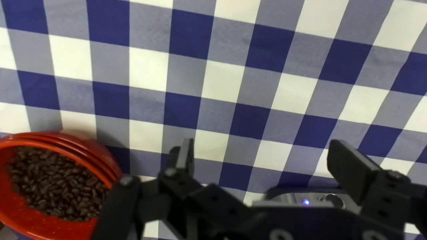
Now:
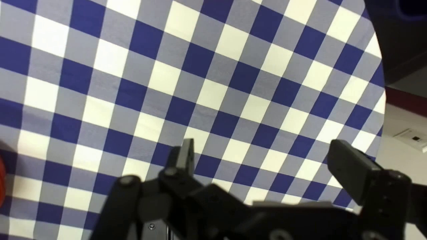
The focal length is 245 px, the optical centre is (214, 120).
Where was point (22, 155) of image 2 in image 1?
[134, 151]
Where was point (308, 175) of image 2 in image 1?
out of view
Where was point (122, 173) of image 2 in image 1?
[253, 160]
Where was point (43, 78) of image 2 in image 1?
[148, 46]
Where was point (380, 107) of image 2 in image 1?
out of view
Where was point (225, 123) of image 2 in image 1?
[411, 72]
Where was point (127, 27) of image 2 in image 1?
out of view
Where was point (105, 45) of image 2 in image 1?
out of view
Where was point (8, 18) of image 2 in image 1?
out of view
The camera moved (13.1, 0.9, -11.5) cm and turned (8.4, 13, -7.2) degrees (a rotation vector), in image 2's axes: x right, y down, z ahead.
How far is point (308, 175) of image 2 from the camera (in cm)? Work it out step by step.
In image 1: out of view, so can't triangulate
Depth by eye ≈ 50.0 cm
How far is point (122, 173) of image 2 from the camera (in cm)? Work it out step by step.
In image 1: (253, 160)
Lens distortion: small
Without the rotation = (253, 160) rotated by (-8.4, -13, 7.2) degrees = (190, 199)
Parallax in x = 190 - 122 = 68 px
Pixels from centre = 190 - 214 = -24 px
Depth = (focal length * move right - pixels from centre * move ahead) / parallax = (245 * 13.1 - (-24) * (-11.5)) / 68 = (3209.5 - 276) / 68 = 2933.5 / 68 = 43.1 cm
